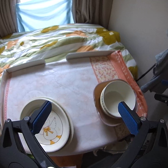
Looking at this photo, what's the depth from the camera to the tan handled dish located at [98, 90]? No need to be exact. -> about 244 millimetres
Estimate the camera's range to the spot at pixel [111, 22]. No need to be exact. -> about 972 millimetres
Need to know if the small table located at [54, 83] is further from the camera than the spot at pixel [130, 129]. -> yes
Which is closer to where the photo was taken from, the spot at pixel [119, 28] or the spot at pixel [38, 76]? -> the spot at pixel [38, 76]
